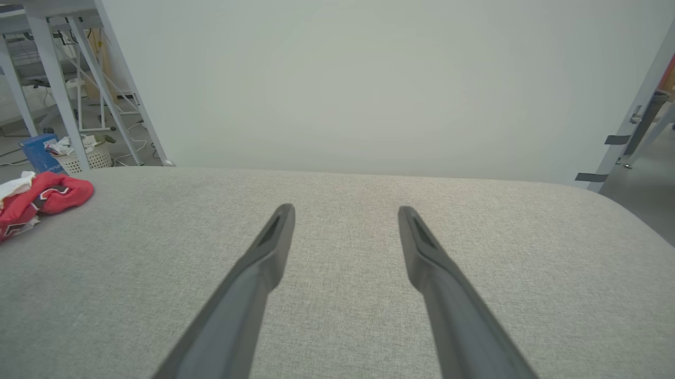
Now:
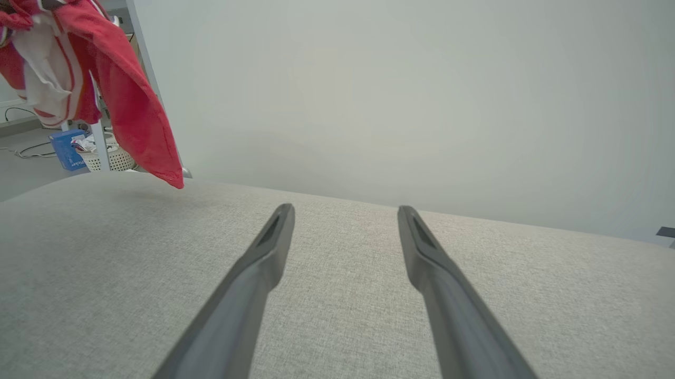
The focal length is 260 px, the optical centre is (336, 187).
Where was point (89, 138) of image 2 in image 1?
[62, 142]
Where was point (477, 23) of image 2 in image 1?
[414, 19]
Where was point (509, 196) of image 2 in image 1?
[454, 160]
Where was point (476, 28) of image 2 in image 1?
[414, 22]
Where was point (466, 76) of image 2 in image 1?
[410, 62]
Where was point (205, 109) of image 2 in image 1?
[185, 104]
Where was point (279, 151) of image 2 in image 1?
[257, 138]
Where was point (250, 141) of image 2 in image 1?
[230, 131]
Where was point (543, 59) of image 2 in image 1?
[469, 46]
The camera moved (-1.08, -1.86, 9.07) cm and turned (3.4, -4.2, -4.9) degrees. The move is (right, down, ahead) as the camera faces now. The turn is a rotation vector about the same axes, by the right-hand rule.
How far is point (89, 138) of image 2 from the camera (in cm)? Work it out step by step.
Same point in image 1: (62, 142)
Lens distortion: too large to triangulate
Estimated depth: about 130.6 cm
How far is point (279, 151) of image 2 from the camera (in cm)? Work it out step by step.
Same point in image 1: (257, 138)
Lens distortion: small
Without the rotation = (257, 138) rotated by (-3.4, 4.2, 4.9) degrees = (282, 149)
Disparity in x = 282 - 279 = 3 px, too small to triangulate
Estimated depth: about 63.0 cm
